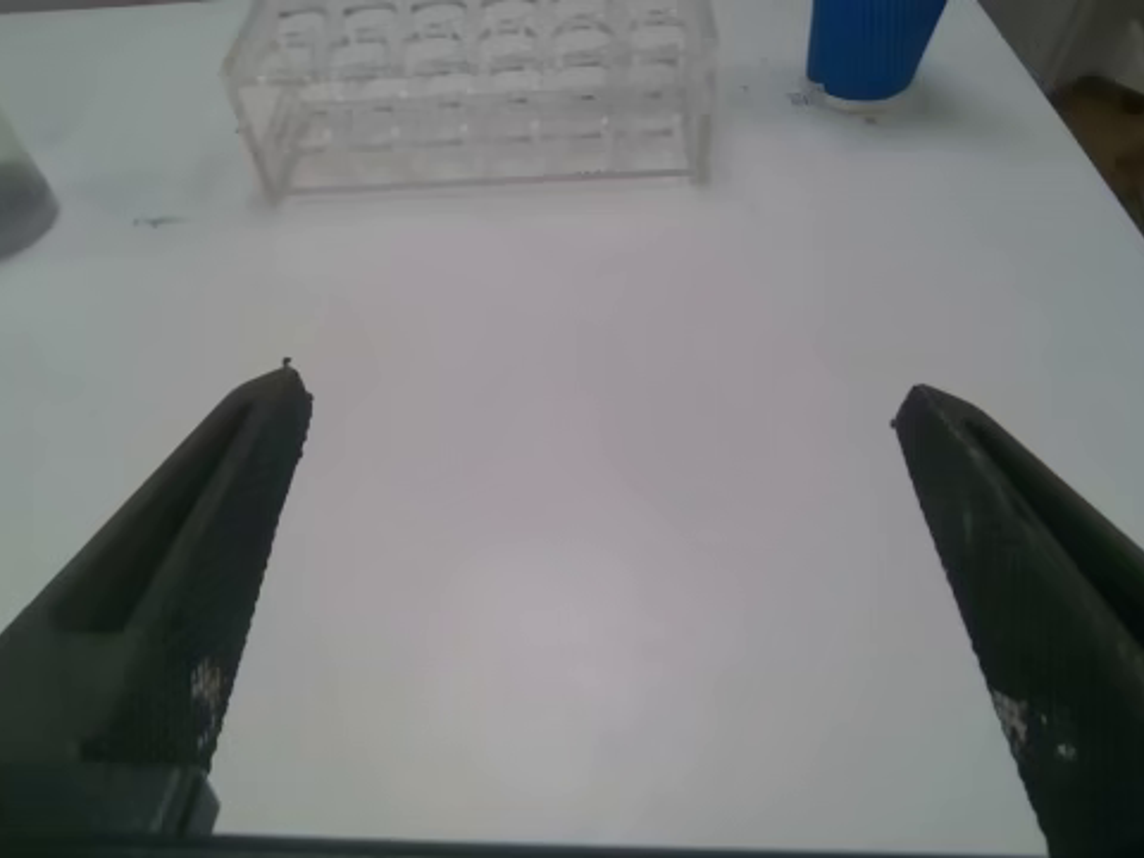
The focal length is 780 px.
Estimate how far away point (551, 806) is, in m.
0.24
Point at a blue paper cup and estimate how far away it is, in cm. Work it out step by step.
Pixel: (863, 44)
Edge pixels: (809, 54), (923, 54)
Size in pixels = 923 - 809 = 114 px
Real size ≈ 5.9 cm
Distance = focal length · real size / size in pixels = 780 · 5.9 / 114 = 40.4 cm
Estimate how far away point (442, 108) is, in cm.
38.4
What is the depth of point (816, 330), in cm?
34.5
